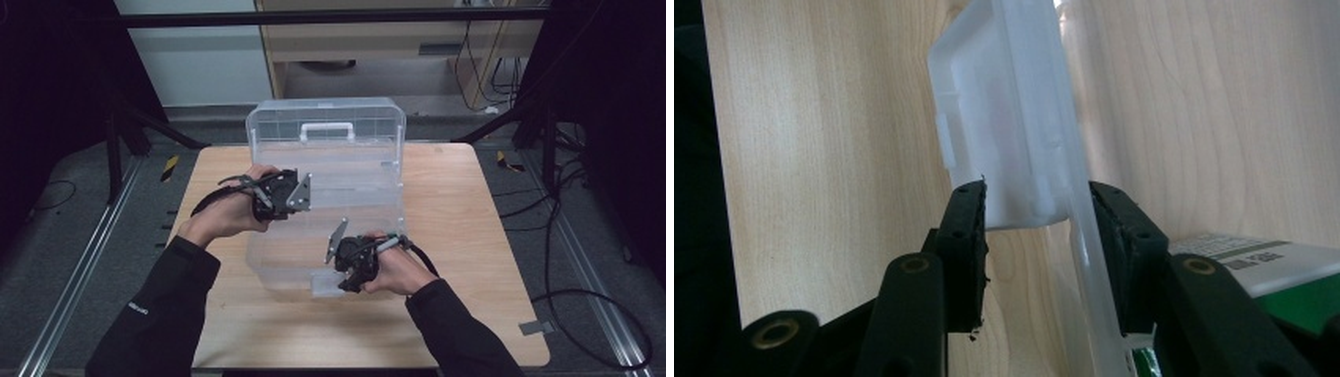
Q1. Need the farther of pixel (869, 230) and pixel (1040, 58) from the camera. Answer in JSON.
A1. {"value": "pixel (869, 230)"}

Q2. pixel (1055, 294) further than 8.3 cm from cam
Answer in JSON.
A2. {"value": true}

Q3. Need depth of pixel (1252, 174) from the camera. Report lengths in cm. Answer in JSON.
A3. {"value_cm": 17.8}

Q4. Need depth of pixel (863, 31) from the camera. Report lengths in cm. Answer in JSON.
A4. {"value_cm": 17.5}

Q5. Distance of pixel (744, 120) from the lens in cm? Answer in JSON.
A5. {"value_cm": 17.0}

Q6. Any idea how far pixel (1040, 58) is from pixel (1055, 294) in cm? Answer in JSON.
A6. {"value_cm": 12.7}

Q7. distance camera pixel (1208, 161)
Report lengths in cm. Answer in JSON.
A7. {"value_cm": 17.7}

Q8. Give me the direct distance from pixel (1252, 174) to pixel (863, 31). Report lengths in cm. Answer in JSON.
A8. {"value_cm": 21.5}

